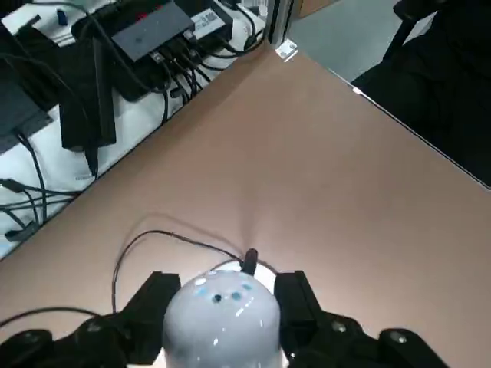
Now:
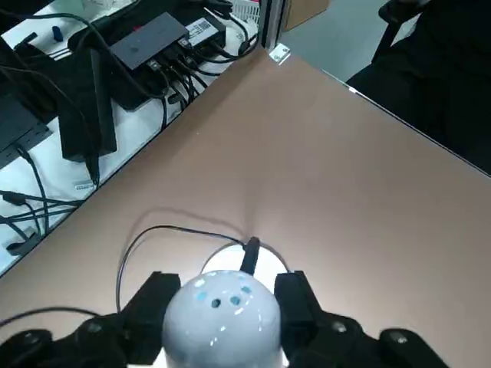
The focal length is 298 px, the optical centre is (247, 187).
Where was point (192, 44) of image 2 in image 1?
[197, 37]
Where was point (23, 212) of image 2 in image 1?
[21, 200]
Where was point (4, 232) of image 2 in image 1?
[2, 219]
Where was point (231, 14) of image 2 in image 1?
[239, 5]
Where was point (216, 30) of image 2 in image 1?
[223, 22]
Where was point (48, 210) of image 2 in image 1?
[47, 200]
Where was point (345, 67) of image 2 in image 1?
[354, 63]
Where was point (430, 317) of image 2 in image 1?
[416, 327]
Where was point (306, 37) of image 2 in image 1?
[318, 27]
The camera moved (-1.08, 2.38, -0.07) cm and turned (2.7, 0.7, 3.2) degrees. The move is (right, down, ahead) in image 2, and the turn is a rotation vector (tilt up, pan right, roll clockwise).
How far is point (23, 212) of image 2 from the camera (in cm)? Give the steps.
Same point in image 1: (21, 200)
Lens distortion: small
Without the rotation = (21, 200) rotated by (-2.7, -0.7, -3.2) degrees = (16, 227)
Shift in y = 227 - 212 = 15 px
Pixels from centre = 227 - 187 = 40 px
Depth = (focal length × move down - pixels from centre × move ahead) / shift = (298 × 2.38 - 40 × (-0.07)) / 15 = (709.24 - (-2.8)) / 15 = 712.04 / 15 = 47.5 cm
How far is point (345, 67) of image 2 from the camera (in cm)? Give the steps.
Same point in image 1: (354, 63)
Lens distortion: small
Without the rotation = (354, 63) rotated by (-2.7, -0.7, -3.2) degrees = (341, 74)
Shift in y = 74 - 67 = 7 px, too small to triangulate
Depth by eye ≈ 163.0 cm
